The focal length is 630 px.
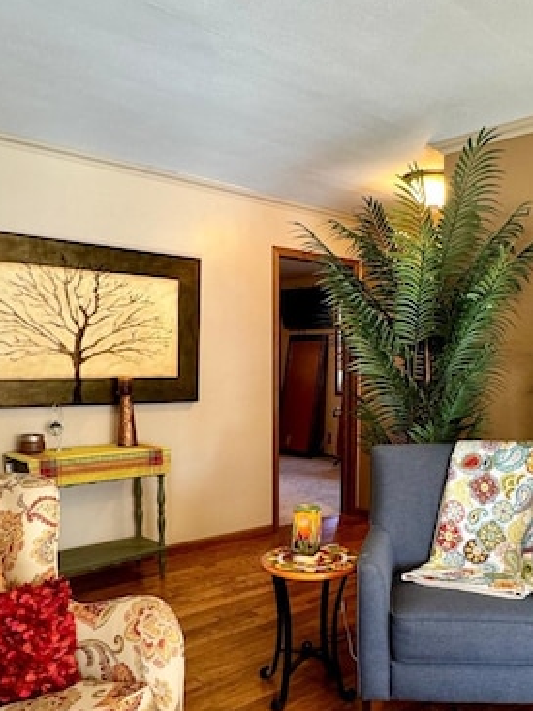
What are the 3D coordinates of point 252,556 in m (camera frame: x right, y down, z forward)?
(-0.07, 1.38, 4.19)

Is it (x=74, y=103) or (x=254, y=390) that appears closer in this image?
(x=74, y=103)

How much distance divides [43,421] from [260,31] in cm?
246

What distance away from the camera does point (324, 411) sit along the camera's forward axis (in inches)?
322

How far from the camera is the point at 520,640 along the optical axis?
1.88 meters

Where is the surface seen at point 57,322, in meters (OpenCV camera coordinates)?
(-1.15, -0.15, 3.87)

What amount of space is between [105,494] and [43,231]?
1562mm

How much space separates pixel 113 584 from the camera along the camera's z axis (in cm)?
377

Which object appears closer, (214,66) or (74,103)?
(214,66)

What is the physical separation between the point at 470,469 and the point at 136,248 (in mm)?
2539

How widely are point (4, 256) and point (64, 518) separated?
4.89 feet

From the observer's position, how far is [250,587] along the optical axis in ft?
11.8

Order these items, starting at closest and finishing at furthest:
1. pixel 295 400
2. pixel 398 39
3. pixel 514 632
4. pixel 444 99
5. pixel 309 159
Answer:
pixel 514 632, pixel 398 39, pixel 444 99, pixel 309 159, pixel 295 400

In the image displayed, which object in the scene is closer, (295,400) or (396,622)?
(396,622)

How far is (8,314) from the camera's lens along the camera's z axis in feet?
12.2

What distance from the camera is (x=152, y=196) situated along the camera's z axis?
166 inches

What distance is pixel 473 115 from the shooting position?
3.03 m

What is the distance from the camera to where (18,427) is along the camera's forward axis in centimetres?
379

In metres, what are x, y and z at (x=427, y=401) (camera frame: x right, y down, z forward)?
(0.78, 0.24, 2.93)

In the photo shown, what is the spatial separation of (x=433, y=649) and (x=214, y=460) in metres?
2.69

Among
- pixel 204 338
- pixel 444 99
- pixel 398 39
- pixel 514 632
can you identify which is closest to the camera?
pixel 514 632

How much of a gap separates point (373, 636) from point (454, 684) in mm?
328

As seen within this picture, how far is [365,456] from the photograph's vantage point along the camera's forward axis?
5.17 metres
